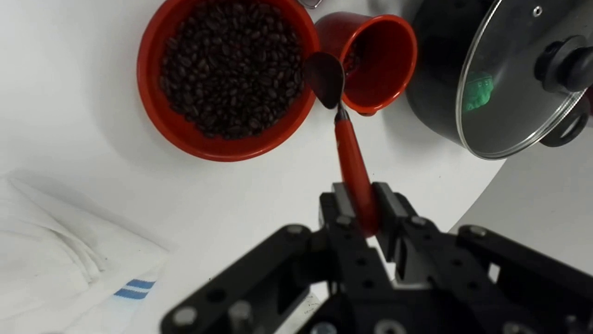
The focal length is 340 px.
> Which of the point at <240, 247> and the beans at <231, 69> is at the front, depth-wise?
the beans at <231, 69>
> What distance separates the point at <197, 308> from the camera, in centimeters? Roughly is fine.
9 centimeters
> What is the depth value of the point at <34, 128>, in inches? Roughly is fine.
12 inches
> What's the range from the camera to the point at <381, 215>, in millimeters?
144 millimeters
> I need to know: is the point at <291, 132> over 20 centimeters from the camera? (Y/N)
Y
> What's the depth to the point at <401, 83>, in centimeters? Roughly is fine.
34 centimeters
